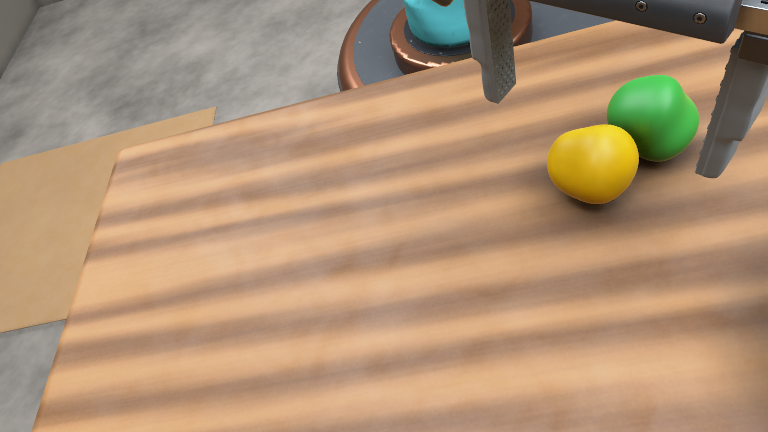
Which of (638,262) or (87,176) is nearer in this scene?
(638,262)

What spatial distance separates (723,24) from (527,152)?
0.624ft

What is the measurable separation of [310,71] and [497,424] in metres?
1.71

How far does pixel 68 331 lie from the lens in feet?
1.27

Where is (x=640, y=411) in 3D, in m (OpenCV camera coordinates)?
(0.124, 0.094, 0.265)

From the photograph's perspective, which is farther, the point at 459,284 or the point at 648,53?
the point at 648,53

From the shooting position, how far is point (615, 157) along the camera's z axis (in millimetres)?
307

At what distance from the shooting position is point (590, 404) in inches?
10.74

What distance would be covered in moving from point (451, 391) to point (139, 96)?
2047mm

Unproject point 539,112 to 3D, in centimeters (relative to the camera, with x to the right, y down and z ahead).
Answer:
(11.2, -7.5, 39.6)

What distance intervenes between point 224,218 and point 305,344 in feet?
0.43

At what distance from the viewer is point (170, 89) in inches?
79.00

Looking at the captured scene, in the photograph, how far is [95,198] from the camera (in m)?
1.74

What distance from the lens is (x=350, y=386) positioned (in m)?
0.31

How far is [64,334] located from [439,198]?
28.0cm

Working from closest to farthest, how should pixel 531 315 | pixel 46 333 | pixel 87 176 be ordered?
1. pixel 531 315
2. pixel 46 333
3. pixel 87 176

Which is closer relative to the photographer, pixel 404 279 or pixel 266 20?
pixel 404 279

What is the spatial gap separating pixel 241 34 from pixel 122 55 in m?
0.54

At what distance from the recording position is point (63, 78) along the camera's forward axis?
7.405 ft

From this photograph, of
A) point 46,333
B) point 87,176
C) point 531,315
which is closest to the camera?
point 531,315

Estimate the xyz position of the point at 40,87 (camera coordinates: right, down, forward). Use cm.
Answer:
(-141.3, -52.9, 226.1)

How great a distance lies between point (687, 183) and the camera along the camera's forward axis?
1.088 ft

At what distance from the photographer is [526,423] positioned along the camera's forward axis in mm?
275
